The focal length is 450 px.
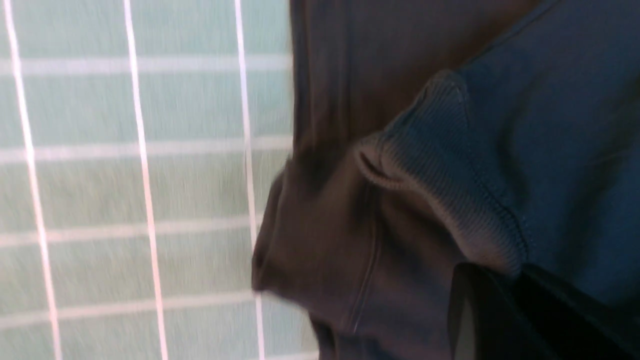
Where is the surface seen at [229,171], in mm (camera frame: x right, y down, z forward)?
(-43, -7, 213)

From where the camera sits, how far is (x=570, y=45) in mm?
223

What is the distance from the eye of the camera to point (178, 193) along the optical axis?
0.211 m

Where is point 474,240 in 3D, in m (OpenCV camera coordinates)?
(0.039, 0.014, 0.114)

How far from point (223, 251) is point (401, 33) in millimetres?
135

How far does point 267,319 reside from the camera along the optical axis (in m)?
0.229

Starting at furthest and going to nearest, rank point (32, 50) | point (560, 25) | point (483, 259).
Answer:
point (560, 25)
point (32, 50)
point (483, 259)

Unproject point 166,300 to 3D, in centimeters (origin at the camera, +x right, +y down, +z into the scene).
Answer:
(-7.5, 5.5, 21.8)

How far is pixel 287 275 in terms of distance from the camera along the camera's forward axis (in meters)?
0.223

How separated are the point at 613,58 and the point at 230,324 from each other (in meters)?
0.233

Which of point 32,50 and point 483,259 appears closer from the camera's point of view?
point 483,259

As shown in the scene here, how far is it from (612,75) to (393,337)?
0.173 meters

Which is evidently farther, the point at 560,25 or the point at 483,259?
the point at 560,25

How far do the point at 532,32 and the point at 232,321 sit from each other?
20.5cm

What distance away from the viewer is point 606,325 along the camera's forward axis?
0.294ft

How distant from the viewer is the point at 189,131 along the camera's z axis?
0.207 m

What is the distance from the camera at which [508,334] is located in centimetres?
8.8

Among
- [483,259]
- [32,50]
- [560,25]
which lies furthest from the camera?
[560,25]

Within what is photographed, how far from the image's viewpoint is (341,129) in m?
0.217

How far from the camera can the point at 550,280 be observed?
0.104m

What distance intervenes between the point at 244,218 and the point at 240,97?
0.188 feet

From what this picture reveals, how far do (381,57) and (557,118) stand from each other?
0.094 m

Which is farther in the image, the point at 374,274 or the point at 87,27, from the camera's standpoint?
the point at 374,274
